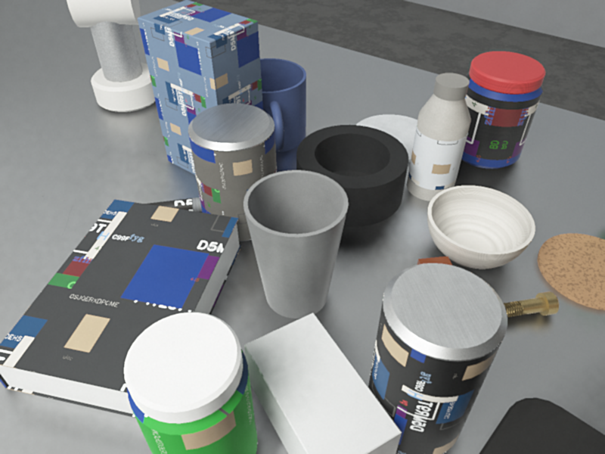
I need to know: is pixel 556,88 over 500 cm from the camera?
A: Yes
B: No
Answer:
B
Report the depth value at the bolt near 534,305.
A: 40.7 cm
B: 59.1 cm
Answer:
A
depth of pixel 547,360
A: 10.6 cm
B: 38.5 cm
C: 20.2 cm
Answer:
B
